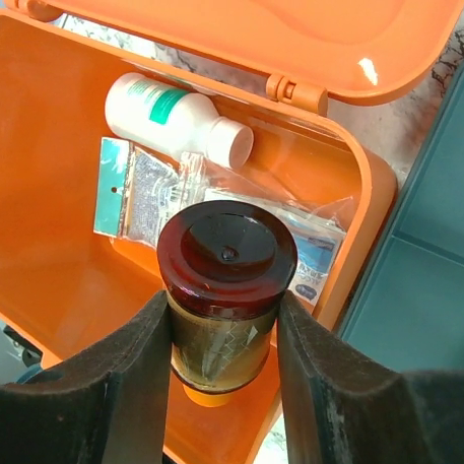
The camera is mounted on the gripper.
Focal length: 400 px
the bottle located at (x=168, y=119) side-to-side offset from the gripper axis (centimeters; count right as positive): -4.1
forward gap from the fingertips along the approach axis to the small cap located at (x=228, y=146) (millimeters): 120
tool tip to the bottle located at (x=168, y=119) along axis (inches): 5.5
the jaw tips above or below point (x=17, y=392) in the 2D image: above
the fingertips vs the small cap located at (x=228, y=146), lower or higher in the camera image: lower
